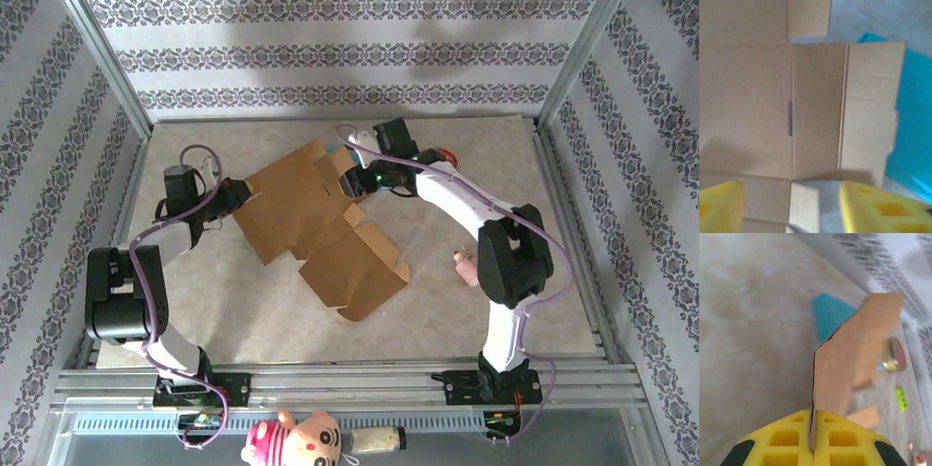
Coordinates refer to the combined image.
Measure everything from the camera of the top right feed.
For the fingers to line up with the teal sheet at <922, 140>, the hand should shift 13.2 cm to the right.
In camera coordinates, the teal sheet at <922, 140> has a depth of 19.0 cm.
